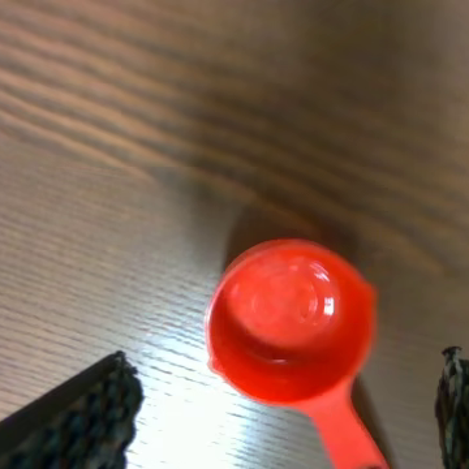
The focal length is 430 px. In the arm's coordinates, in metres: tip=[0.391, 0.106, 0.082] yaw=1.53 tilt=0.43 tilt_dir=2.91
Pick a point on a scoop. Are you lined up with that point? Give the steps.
Scoop: pixel (292, 305)
Where the gripper would land: (271, 306)
Offset right in the image ≈ 0.008 m
Offset up in the image ≈ 0.000 m
Image right, in the arm's axes = (cos(yaw), sin(yaw)) = (cos(1.53), sin(1.53)) = (0.041, 0.999)
Image up, in the arm's axes = (-sin(yaw), cos(yaw)) = (-0.999, 0.041)
Move = offset right × image right + offset up × image up = 0.008 × (0.041, 0.999) + 0.000 × (-0.999, 0.041) = (0.000, 0.008) m
Goal = tip + move = (0.391, 0.106) + (0.000, 0.008) = (0.391, 0.114) m
Length of the move = √(0.000² + 0.008²) = 0.008 m
Lined up (within 0.02 m)? 0.008 < 0.02, so yes
